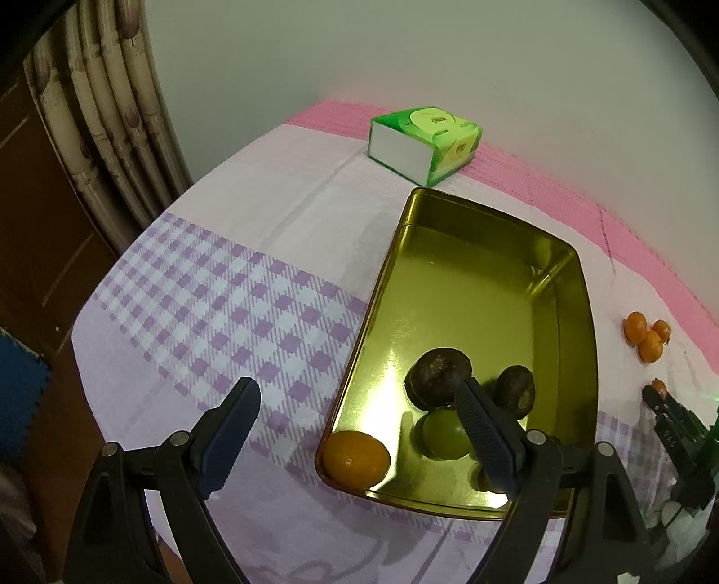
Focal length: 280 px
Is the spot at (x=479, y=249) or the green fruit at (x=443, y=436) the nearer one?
green fruit at (x=443, y=436)
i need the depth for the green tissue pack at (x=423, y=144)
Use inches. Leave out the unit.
10.1
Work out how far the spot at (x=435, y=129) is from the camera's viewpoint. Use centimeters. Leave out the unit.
26.2
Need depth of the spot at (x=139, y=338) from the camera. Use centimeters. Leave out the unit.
18.7
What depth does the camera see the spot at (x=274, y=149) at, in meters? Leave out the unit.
0.333
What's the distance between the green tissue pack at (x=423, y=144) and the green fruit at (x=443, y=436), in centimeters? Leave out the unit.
27.5
